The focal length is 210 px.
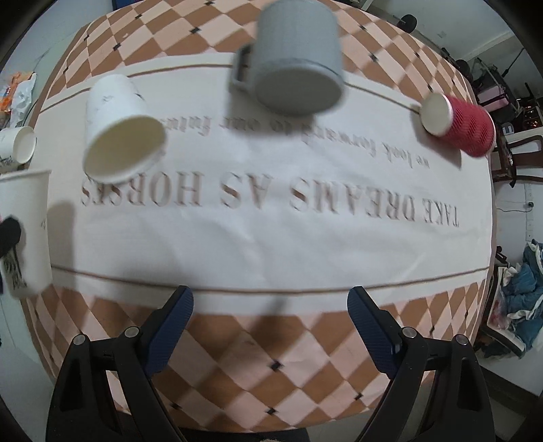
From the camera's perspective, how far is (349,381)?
0.669 ft

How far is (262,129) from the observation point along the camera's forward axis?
0.179m

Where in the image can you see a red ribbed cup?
(465, 126)

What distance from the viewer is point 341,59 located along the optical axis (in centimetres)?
12.1

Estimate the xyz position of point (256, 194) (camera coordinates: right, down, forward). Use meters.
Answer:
(-0.012, -0.031, 0.181)

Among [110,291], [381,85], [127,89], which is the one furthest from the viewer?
[381,85]

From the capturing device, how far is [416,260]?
20.9cm

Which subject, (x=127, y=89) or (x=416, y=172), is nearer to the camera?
(x=127, y=89)

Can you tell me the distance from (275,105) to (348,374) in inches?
12.04

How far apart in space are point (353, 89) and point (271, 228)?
19.1 cm

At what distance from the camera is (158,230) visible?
0.559 feet

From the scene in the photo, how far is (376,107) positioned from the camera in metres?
0.195

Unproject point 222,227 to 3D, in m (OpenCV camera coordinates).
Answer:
(-0.041, -0.003, 0.178)

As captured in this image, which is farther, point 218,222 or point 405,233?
point 405,233

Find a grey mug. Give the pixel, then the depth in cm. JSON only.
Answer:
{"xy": [299, 65], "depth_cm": 10.6}

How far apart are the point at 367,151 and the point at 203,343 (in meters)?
0.260

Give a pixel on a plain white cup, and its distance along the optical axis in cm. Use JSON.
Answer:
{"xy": [119, 128], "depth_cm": 10.5}

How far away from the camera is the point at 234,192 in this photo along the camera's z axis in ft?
0.585

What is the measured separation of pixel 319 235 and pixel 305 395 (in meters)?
0.199

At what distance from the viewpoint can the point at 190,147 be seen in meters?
0.171
